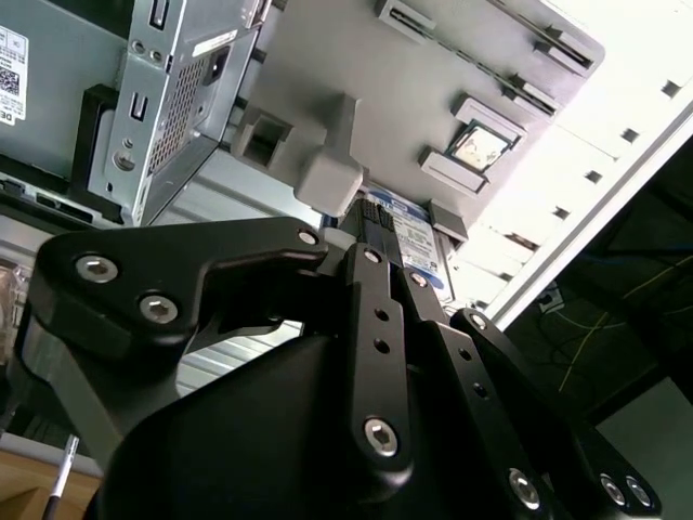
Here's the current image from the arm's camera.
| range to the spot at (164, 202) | 25.5 centimetres |
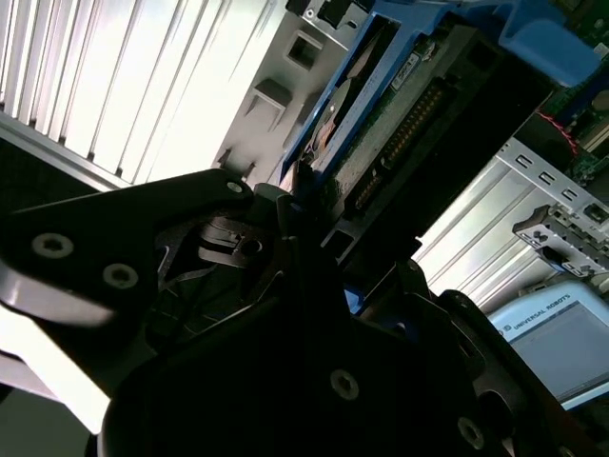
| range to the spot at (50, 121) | 47.1 centimetres |
